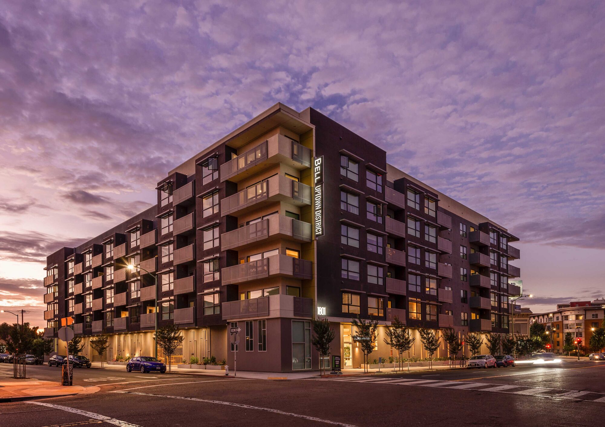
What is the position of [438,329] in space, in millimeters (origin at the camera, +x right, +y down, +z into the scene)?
(16214, 13839, 57500)

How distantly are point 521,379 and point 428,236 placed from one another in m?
31.9

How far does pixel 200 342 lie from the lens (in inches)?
1889

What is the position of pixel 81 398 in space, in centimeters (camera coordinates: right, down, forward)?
(-882, 740, 1931)

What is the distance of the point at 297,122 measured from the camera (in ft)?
133

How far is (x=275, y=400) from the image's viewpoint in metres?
17.5

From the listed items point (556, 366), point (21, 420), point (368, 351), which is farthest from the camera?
point (556, 366)

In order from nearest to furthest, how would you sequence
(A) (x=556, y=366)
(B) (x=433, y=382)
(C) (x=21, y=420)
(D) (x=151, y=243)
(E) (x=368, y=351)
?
1. (C) (x=21, y=420)
2. (B) (x=433, y=382)
3. (E) (x=368, y=351)
4. (A) (x=556, y=366)
5. (D) (x=151, y=243)

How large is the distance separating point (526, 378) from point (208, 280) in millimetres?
28664

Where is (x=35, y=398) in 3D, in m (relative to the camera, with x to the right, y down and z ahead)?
(-11.02, 7.63, 19.92)

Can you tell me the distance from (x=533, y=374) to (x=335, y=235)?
59.4ft

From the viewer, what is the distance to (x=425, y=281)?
55.2 metres

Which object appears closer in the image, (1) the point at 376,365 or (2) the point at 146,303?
(1) the point at 376,365

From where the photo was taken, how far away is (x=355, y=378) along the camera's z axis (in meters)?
29.6

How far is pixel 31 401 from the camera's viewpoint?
19.0m

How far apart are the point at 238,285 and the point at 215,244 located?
16.6ft

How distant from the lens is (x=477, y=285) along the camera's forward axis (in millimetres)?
67938

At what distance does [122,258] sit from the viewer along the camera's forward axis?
65.9m

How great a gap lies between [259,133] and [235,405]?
29.9 meters

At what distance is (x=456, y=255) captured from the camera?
65.8 meters

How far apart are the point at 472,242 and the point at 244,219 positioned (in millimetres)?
40158

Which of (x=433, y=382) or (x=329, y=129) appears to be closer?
(x=433, y=382)

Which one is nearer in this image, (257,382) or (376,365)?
(257,382)
